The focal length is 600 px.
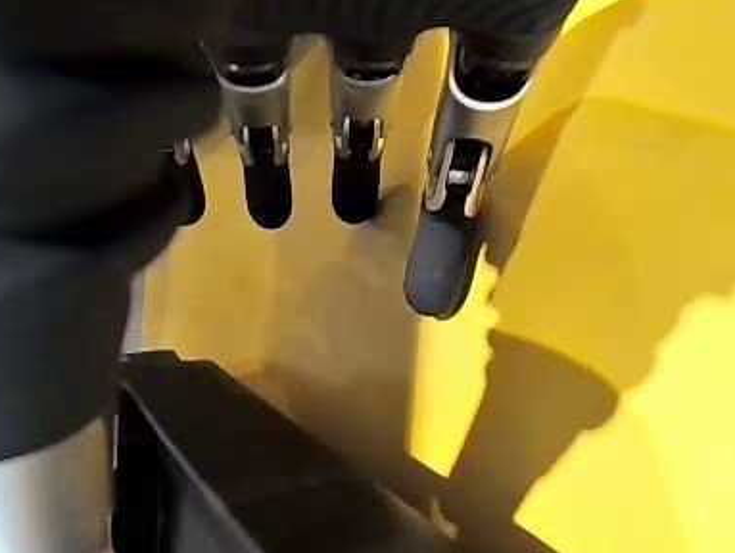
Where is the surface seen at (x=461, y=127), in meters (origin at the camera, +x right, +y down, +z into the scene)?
(0.017, -0.027, 0.115)

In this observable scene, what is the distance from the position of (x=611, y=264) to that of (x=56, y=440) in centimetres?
9.3

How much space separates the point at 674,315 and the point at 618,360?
1.2 centimetres

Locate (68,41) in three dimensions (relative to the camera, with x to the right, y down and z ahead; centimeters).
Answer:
(-2.3, -1.8, 4.5)

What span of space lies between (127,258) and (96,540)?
0.144 ft

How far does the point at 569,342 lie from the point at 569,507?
0.030m

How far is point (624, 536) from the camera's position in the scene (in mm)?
105

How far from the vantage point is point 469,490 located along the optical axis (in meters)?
0.131

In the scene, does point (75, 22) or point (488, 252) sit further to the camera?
point (488, 252)

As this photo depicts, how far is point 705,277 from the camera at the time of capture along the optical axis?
0.100m

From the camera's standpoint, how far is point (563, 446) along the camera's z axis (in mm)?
115

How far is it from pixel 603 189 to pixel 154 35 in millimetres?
88

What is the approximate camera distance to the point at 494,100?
0.361 feet

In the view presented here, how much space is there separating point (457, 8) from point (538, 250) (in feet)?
0.183

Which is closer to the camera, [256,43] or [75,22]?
[75,22]

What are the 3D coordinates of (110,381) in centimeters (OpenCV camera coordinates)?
(-3.0, 1.2, 6.7)

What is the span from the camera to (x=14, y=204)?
1.88 inches

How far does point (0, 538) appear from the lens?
6.6cm

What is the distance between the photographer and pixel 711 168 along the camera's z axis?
0.101 meters

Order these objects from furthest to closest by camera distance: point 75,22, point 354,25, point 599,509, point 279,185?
point 279,185, point 599,509, point 354,25, point 75,22

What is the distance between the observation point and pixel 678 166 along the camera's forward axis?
10.5cm

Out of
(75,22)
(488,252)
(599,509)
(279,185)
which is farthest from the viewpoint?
(279,185)

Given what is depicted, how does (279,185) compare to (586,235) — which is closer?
(586,235)
